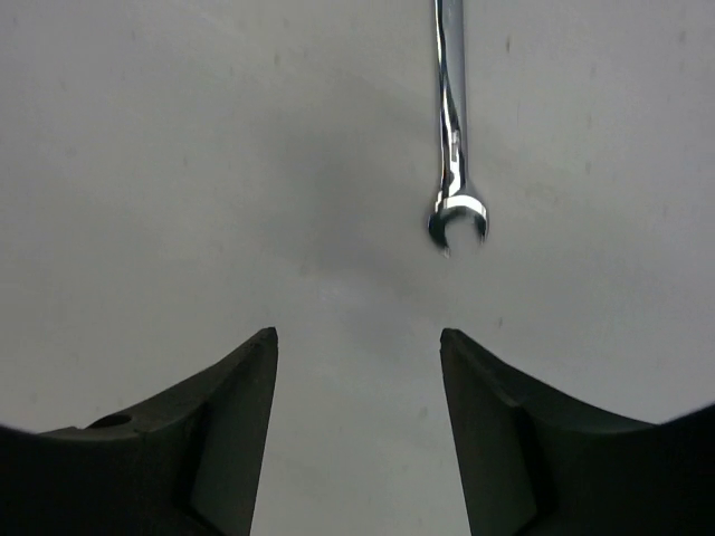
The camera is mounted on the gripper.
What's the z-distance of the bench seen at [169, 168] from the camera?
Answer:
0.208 m.
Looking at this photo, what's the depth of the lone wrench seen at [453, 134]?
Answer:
0.200 m.
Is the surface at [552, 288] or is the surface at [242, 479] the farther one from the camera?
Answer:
The surface at [552, 288].
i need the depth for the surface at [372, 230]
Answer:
0.214 m.
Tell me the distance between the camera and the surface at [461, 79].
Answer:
0.194 m.
